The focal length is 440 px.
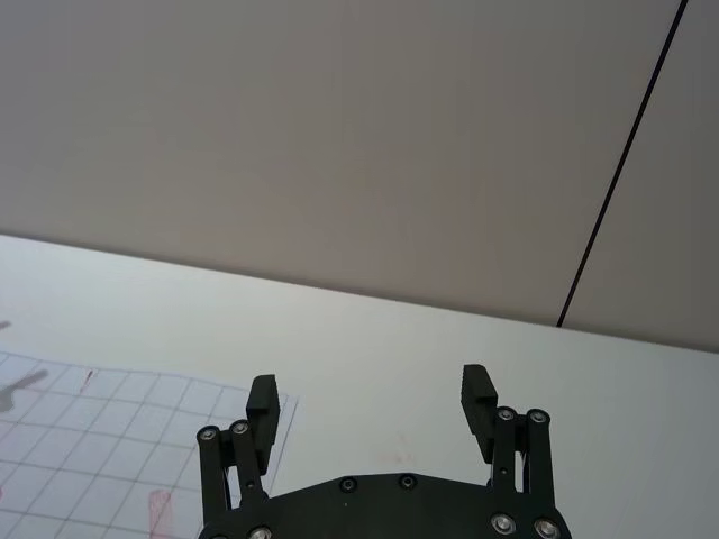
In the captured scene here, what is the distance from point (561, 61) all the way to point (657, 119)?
0.306ft

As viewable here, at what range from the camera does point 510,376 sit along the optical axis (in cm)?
38.9

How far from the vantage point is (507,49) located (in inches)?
13.19

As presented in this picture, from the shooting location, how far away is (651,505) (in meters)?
0.309

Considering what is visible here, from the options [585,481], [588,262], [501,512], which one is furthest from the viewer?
[588,262]

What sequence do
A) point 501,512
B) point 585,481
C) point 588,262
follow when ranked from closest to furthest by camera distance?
1. point 501,512
2. point 585,481
3. point 588,262

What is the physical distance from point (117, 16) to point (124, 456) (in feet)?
1.136

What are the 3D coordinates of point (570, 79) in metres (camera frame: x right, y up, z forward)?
(0.162, 0.148, 0.340)

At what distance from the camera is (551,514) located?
3.92 inches

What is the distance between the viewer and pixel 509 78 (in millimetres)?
345

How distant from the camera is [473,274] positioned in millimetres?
447

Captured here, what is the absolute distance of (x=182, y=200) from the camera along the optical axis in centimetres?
44.7

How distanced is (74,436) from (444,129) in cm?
36.7

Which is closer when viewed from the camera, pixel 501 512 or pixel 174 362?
pixel 501 512

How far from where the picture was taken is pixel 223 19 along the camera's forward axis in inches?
13.85

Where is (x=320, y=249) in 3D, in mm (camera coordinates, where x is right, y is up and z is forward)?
(-42, 20, 455)

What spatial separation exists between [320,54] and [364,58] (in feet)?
0.118

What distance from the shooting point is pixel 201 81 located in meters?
0.381

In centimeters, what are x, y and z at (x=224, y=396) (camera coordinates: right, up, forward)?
(-10.7, -10.0, 34.4)

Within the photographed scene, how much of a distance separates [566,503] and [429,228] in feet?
0.817

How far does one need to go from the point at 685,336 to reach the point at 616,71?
27.3cm

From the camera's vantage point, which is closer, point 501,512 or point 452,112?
point 501,512

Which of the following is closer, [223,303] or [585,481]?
[585,481]
